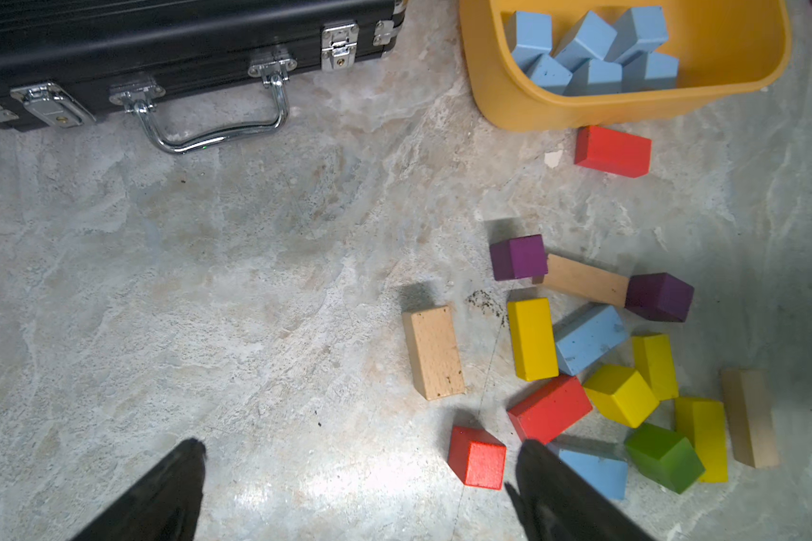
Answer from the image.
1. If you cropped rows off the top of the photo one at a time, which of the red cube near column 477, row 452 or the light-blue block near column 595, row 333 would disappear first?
The light-blue block
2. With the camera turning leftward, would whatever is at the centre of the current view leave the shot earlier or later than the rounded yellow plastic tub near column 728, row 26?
Later
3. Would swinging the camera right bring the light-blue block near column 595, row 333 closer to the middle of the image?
Yes
